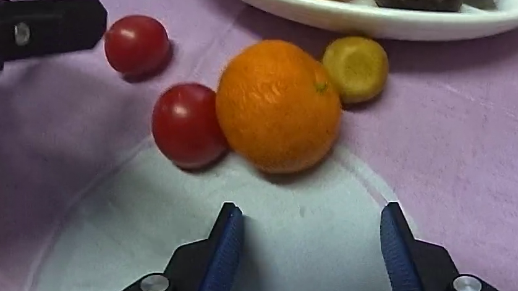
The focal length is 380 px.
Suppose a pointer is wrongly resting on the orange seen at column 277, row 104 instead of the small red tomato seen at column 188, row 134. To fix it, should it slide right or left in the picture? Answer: left
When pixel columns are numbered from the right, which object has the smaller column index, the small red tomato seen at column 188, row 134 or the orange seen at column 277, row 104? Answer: the orange
